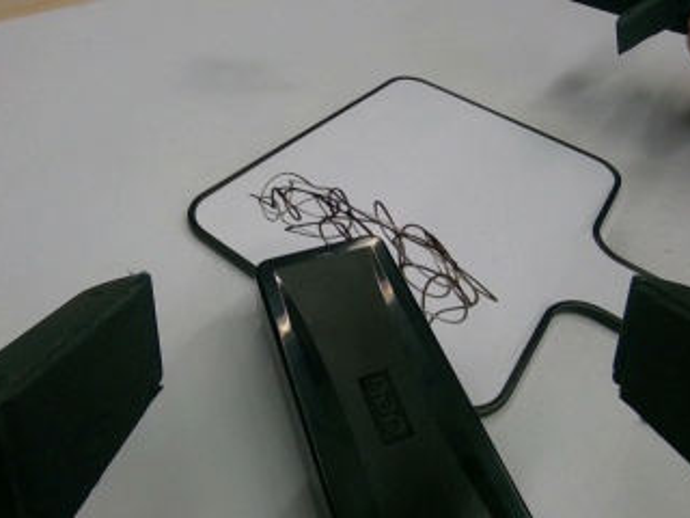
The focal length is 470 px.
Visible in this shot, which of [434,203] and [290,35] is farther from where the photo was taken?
[290,35]

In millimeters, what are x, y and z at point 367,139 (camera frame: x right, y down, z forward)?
(13, -71, 277)

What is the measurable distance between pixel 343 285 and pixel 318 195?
0.290 feet

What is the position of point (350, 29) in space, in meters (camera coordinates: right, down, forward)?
(0.004, -0.191, 0.388)

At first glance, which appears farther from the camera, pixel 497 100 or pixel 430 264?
pixel 497 100

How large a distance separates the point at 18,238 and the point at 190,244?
0.07 meters

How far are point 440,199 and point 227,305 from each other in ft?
0.41

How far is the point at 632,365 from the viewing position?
8.4 centimetres

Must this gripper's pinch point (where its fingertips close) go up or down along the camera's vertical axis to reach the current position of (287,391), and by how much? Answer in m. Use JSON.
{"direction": "down", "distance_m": 0.033}

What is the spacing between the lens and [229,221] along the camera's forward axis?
0.719 ft

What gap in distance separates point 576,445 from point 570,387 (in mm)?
23

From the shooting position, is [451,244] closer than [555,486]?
No

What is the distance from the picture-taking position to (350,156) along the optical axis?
263 millimetres

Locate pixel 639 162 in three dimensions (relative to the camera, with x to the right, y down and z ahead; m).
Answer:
(0.190, -0.062, 0.300)

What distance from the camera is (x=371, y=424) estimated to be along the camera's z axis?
13.1 cm

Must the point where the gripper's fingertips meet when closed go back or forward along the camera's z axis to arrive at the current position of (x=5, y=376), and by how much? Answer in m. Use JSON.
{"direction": "back", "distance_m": 0.056}

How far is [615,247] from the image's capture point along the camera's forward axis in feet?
0.79

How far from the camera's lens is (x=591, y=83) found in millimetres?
373

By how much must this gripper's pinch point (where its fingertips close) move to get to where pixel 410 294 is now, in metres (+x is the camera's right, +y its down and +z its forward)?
(0.013, 0.005, 0.047)

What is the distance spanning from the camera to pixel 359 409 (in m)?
0.13

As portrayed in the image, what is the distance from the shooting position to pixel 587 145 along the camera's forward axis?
0.31 meters

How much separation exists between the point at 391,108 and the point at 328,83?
0.170ft

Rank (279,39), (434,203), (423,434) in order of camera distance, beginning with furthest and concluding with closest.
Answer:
(279,39)
(434,203)
(423,434)

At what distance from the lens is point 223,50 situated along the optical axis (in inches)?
13.30

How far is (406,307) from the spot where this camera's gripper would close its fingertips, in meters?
0.05

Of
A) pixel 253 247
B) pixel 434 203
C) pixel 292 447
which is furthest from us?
pixel 434 203

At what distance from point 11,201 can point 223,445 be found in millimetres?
157
